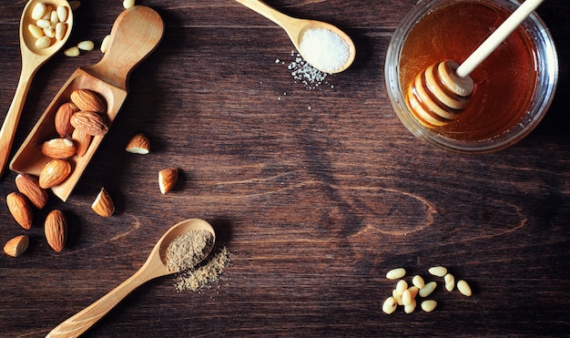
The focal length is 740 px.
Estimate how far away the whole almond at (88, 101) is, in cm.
45.2
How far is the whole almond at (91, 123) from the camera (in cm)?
44.8
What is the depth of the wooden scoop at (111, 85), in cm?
45.7
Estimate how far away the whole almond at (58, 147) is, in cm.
45.2
